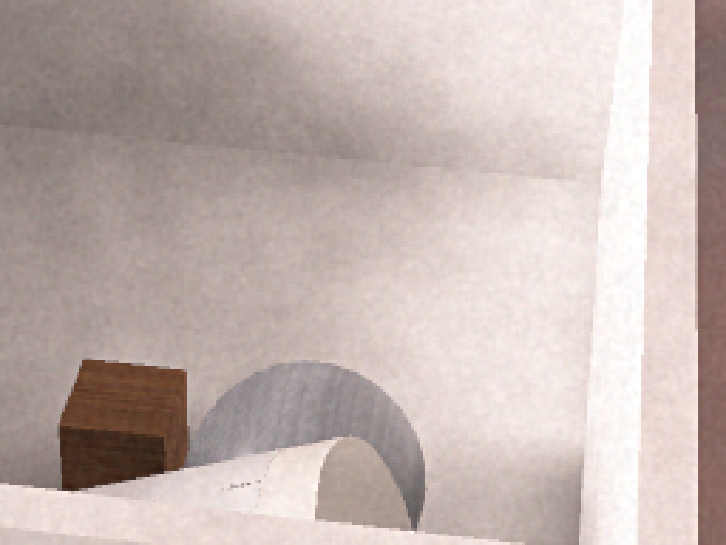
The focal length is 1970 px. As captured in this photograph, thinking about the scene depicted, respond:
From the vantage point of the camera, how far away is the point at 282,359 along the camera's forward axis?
64.3 cm

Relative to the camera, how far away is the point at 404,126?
73.2 centimetres

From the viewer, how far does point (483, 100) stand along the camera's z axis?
0.72 m

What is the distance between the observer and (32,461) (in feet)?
1.96
